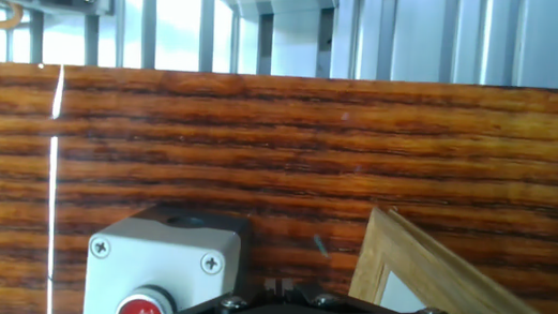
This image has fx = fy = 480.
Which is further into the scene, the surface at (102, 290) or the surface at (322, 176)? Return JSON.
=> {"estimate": "surface at (322, 176)"}
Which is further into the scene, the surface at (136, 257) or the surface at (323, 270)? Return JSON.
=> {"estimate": "surface at (323, 270)"}
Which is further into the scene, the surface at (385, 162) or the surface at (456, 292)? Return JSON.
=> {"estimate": "surface at (385, 162)"}
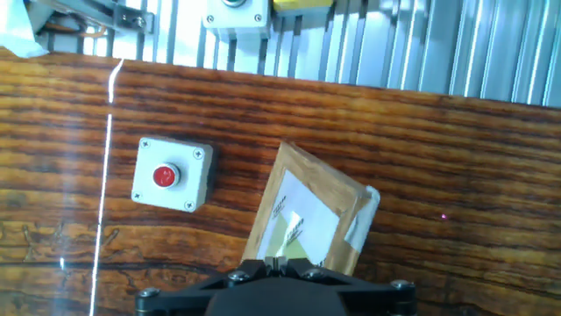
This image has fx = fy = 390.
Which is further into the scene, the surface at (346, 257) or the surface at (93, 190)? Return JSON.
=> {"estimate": "surface at (93, 190)"}
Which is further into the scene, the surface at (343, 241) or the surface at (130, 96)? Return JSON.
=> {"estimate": "surface at (130, 96)"}
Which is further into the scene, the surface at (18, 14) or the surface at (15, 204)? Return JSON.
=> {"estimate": "surface at (15, 204)"}
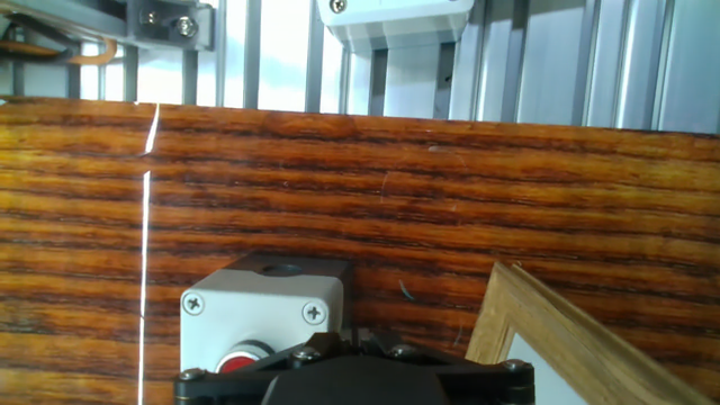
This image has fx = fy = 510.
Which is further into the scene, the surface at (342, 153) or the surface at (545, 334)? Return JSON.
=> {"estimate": "surface at (342, 153)"}
